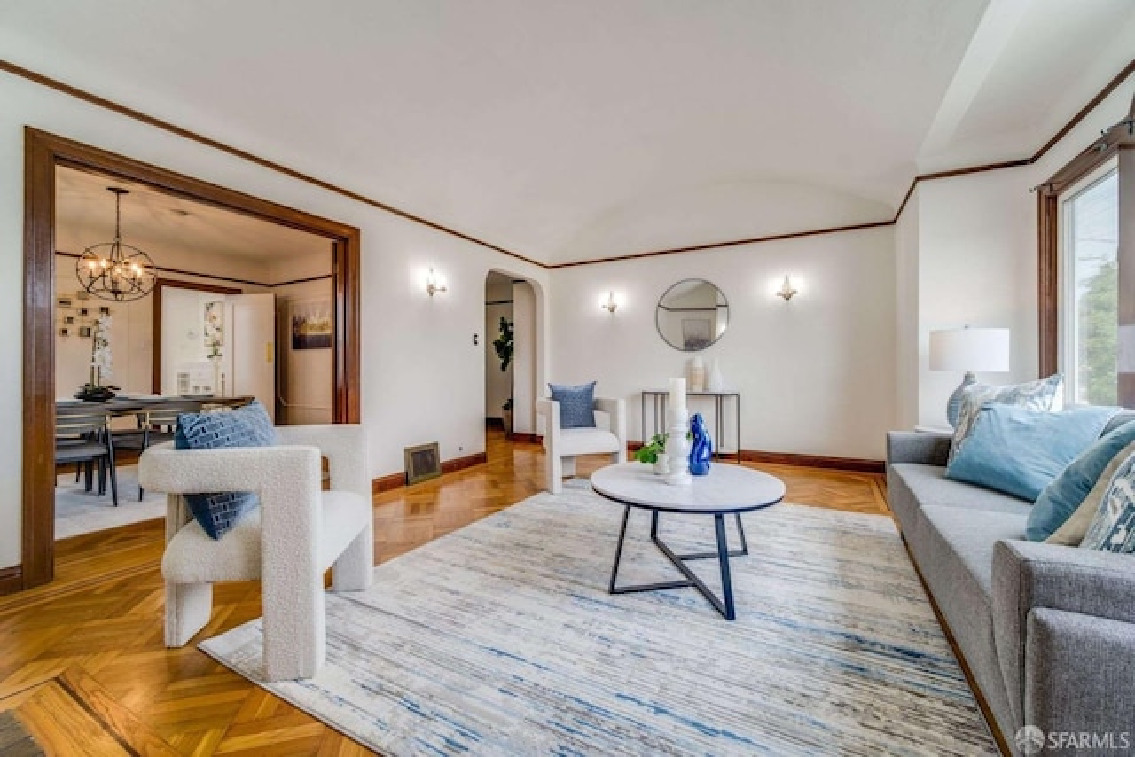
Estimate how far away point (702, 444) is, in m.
2.383
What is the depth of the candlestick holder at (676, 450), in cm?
225.4
